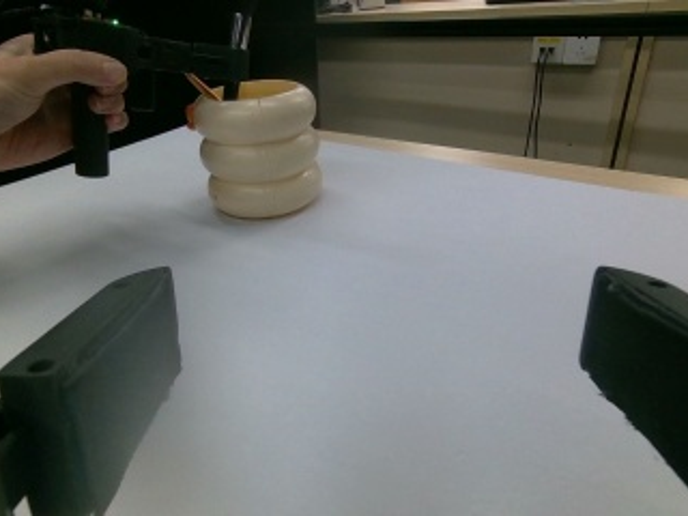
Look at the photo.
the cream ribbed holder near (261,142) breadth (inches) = 3.8
